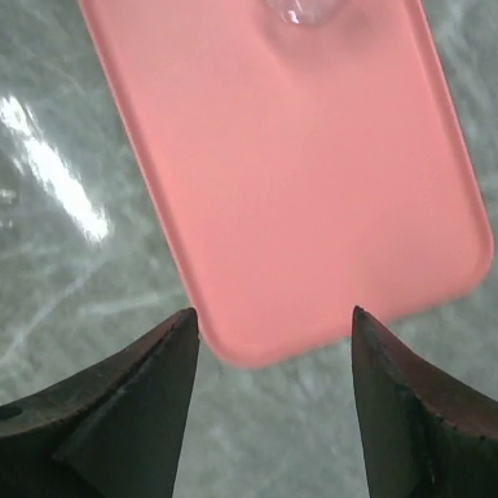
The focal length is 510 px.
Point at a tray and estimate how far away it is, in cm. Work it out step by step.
Location: (302, 154)
Endpoints: (143, 171), (440, 66)
Span in the image = √((440 - 143)² + (171 - 66)²) = 315 px
Real span ≈ 22.1 cm
Distance from the camera = focal length × real span / span in the image = 510 × 22.1 / 315 = 35.8 cm
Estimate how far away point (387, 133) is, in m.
0.365
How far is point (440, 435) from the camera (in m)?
0.061
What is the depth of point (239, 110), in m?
0.358
